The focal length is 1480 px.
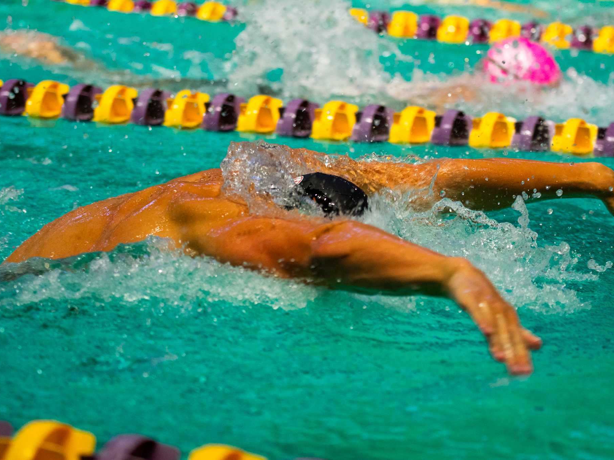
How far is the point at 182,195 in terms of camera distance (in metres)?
3.97

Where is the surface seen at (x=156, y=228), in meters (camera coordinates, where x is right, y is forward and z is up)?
(-0.41, 3.98, 0.00)

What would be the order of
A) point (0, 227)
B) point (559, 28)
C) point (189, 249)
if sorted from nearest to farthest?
point (189, 249) → point (0, 227) → point (559, 28)

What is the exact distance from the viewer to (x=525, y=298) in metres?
4.36

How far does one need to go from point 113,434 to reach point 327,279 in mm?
589

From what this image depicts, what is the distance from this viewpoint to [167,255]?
13.0 feet

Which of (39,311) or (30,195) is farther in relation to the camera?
(30,195)

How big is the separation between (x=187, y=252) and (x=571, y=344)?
3.49ft

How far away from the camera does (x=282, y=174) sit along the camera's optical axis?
4.03 m

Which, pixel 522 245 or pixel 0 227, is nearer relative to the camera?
pixel 522 245

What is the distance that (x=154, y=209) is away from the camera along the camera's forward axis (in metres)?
4.08

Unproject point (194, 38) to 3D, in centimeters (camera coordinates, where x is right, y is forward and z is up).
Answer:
(-86, 1128, 146)

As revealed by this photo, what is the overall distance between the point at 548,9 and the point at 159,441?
1059cm

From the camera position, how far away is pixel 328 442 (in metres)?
3.21

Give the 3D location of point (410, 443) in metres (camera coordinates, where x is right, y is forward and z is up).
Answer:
(0.22, 3.20, -0.46)

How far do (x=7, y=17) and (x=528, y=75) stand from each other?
15.0ft

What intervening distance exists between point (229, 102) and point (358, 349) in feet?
15.1

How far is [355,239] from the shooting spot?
3036mm

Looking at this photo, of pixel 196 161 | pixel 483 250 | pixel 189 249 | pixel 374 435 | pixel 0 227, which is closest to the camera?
pixel 374 435

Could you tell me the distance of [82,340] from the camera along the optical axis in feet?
13.0

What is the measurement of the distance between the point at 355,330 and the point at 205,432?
0.93 m

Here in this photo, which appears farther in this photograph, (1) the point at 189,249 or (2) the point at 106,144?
(2) the point at 106,144

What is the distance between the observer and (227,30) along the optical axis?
11.4m
